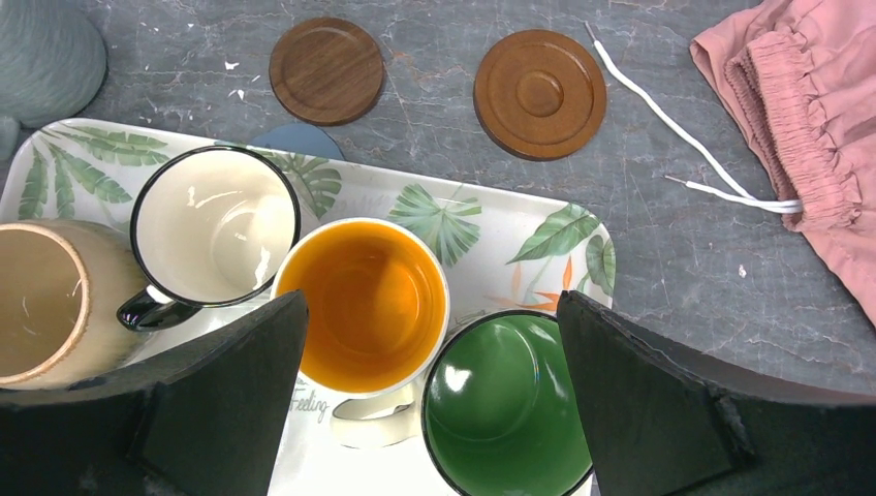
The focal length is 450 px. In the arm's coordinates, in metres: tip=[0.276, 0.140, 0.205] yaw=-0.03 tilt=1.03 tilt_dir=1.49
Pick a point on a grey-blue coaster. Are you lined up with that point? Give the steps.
Grey-blue coaster: at (300, 143)
Spot straight below the gripper: (417, 304)
Gap right in the picture ≈ -0.089 m
Gap up in the picture ≈ 0.127 m
Picture right, in the arm's axes = (cos(yaw), sin(yaw)) = (cos(-0.03), sin(-0.03)) = (1.000, -0.030)
Picture up, in the arm's axes = (-sin(yaw), cos(yaw)) = (0.030, 1.000)
Move = gap right * picture right + gap up * picture up = -0.089 * (1.000, -0.030) + 0.127 * (0.030, 1.000) = (-0.085, 0.130) m
Target = tip + move = (0.276, 0.140) + (-0.085, 0.130) = (0.191, 0.270) m
Length of the move = sqrt((-0.085)^2 + 0.130^2) = 0.155 m
Lined up (within 0.02 m)? 0.155 >= 0.02, so no
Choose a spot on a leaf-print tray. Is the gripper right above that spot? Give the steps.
Leaf-print tray: at (496, 233)
Spot straight below the gripper: (417, 304)
Gap right in the picture ≈ 0.065 m
Gap up in the picture ≈ 0.057 m
Picture right, in the arm's axes = (cos(yaw), sin(yaw)) = (cos(-0.03), sin(-0.03)) = (1.000, -0.030)
Picture up, in the arm's axes = (-sin(yaw), cos(yaw)) = (0.030, 1.000)
Move = gap right * picture right + gap up * picture up = 0.065 * (1.000, -0.030) + 0.057 * (0.030, 1.000) = (0.067, 0.055) m
Target = tip + move = (0.276, 0.140) + (0.067, 0.055) = (0.343, 0.195) m
Length of the move = sqrt(0.067^2 + 0.055^2) = 0.087 m
Lined up (within 0.02 m)? 0.087 >= 0.02, so no
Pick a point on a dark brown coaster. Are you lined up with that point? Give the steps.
Dark brown coaster: at (326, 69)
Spot straight below the gripper: (417, 304)
Gap right in the picture ≈ -0.069 m
Gap up in the picture ≈ 0.186 m
Picture right, in the arm's axes = (cos(yaw), sin(yaw)) = (cos(-0.03), sin(-0.03)) = (1.000, -0.030)
Picture up, in the arm's axes = (-sin(yaw), cos(yaw)) = (0.030, 1.000)
Move = gap right * picture right + gap up * picture up = -0.069 * (1.000, -0.030) + 0.186 * (0.030, 1.000) = (-0.063, 0.188) m
Target = tip + move = (0.276, 0.140) + (-0.063, 0.188) = (0.213, 0.328) m
Length of the move = sqrt((-0.063)^2 + 0.188^2) = 0.198 m
Lined up (within 0.02 m)? 0.198 >= 0.02, so no
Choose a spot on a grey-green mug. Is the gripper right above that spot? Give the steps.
Grey-green mug: at (47, 52)
Spot straight below the gripper: (417, 304)
Gap right in the picture ≈ -0.244 m
Gap up in the picture ≈ 0.168 m
Picture right, in the arm's axes = (cos(yaw), sin(yaw)) = (cos(-0.03), sin(-0.03)) = (1.000, -0.030)
Picture up, in the arm's axes = (-sin(yaw), cos(yaw)) = (0.030, 1.000)
Move = gap right * picture right + gap up * picture up = -0.244 * (1.000, -0.030) + 0.168 * (0.030, 1.000) = (-0.239, 0.175) m
Target = tip + move = (0.276, 0.140) + (-0.239, 0.175) = (0.037, 0.315) m
Length of the move = sqrt((-0.239)^2 + 0.175^2) = 0.296 m
Lined up (within 0.02 m)? 0.296 >= 0.02, so no
